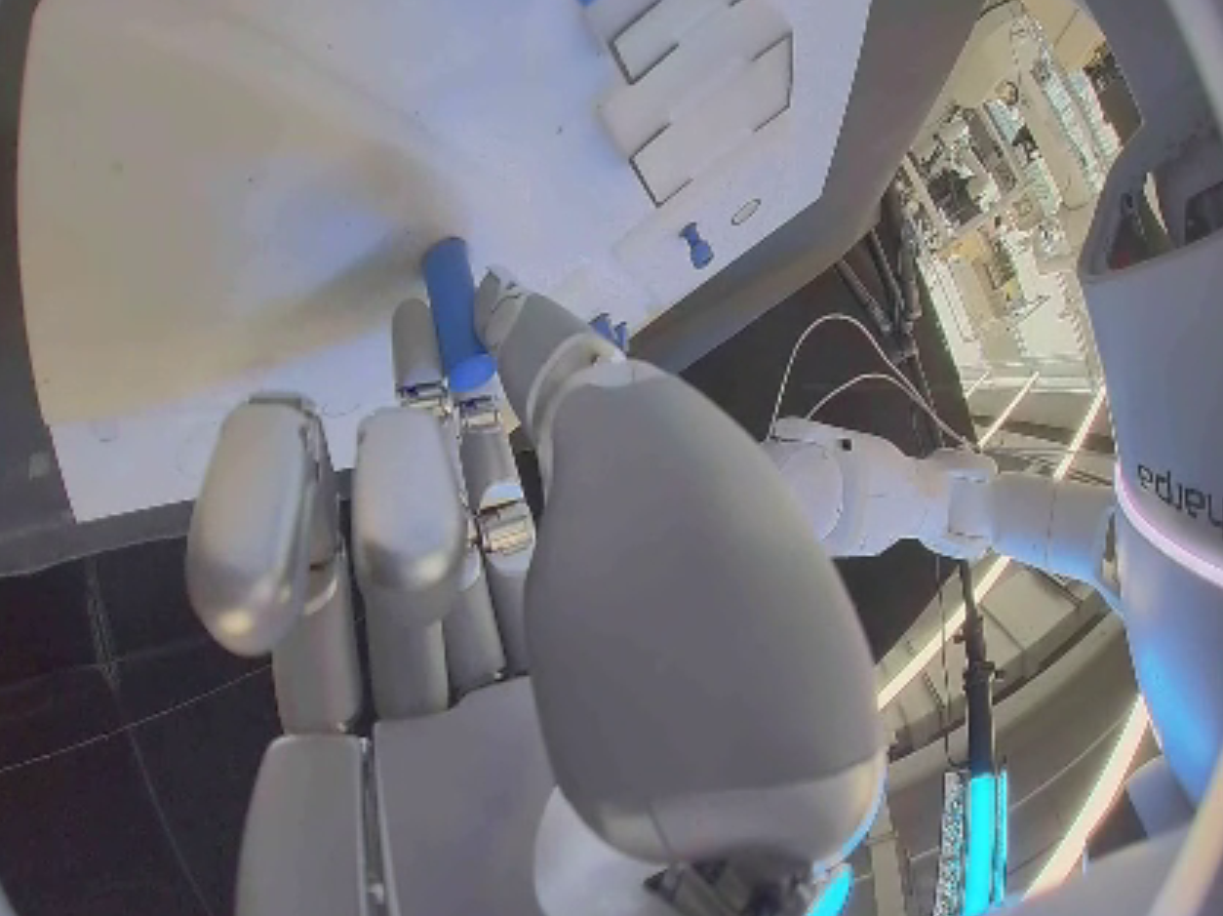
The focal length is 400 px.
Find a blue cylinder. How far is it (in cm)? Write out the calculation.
Position in the image: (446, 264)
Opposite edges: (440, 243), (474, 388)
Span in pixels = sqrt((474 - 440)^2 + (388 - 243)^2) = 149 px
Real span: about 4.5 cm
Distance = focal length * real span / span in pixels = 400 * 4.5 / 149 = 12.1 cm
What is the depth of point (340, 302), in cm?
13.5
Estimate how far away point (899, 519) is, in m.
0.35
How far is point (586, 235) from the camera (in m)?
0.18
